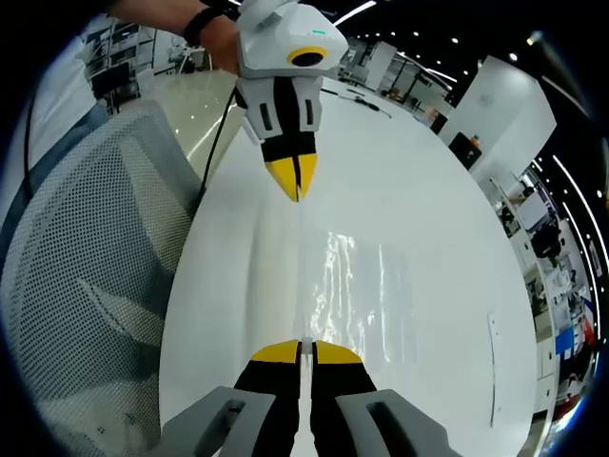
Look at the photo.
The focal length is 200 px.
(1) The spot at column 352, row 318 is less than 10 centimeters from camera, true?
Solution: No.
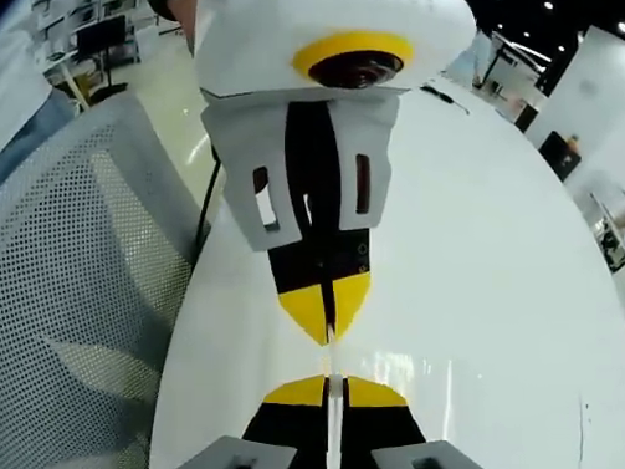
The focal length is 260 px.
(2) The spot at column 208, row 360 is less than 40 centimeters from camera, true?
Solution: Yes.
